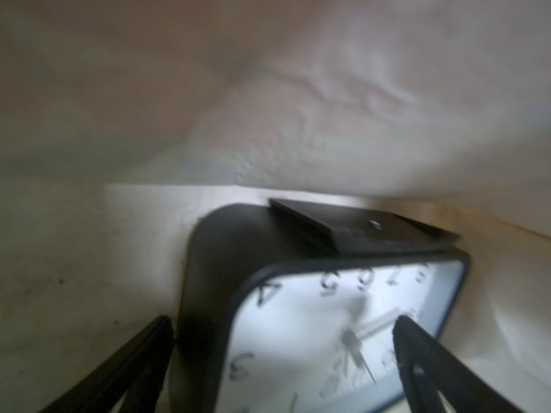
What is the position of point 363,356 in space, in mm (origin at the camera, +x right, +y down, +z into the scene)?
(46, 71, 118)

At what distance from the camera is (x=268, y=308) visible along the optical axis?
8.7cm

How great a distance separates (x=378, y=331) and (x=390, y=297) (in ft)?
0.06

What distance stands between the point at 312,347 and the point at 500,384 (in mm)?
187

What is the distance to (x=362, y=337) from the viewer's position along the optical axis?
0.12 m

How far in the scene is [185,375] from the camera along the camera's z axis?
94mm

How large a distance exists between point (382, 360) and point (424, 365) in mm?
53

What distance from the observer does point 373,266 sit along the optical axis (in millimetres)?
99

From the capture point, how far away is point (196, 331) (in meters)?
0.09

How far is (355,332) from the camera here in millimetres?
113

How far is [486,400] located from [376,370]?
0.248 feet

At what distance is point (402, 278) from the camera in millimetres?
115

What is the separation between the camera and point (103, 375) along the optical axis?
68 mm

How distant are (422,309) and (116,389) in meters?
0.14

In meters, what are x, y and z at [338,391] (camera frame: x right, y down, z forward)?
(0.033, 0.089, 0.121)

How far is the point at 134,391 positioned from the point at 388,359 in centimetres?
11.6

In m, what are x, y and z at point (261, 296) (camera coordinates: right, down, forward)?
(-0.005, 0.030, 0.084)

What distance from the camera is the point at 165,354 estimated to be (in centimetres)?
9.4
